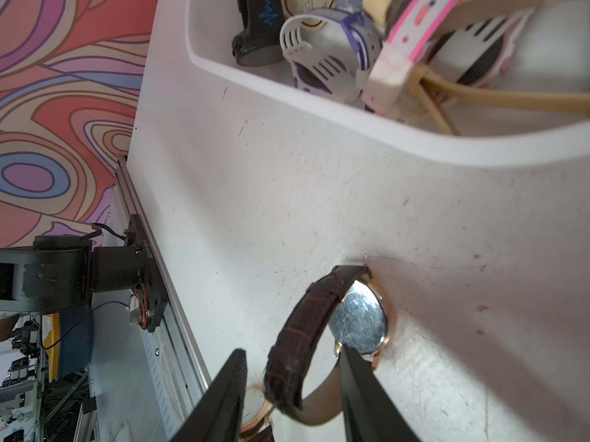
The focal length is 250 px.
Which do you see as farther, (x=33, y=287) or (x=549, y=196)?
(x=33, y=287)

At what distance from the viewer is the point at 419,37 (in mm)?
85

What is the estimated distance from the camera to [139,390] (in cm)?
38.8

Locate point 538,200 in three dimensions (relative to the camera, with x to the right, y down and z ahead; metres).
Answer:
(0.093, -0.007, 0.094)

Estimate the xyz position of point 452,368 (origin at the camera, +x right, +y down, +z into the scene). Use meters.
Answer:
(0.071, 0.063, 0.112)

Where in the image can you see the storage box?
(490,153)

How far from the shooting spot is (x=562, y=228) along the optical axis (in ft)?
0.292

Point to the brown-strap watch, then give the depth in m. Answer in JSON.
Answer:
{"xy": [360, 321], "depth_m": 0.132}

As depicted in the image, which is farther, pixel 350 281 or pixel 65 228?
pixel 65 228

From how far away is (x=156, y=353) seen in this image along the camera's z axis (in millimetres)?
338

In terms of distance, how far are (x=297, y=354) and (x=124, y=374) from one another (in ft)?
1.669

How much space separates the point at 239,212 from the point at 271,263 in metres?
0.061

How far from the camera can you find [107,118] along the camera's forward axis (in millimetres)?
519

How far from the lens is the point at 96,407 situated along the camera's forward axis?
59.1cm

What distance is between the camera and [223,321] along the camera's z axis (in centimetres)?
24.1

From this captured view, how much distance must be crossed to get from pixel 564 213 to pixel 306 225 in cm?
12.4

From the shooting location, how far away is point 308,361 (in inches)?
3.83

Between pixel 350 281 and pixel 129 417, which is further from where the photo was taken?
pixel 129 417

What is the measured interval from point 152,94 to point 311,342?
18.93 inches
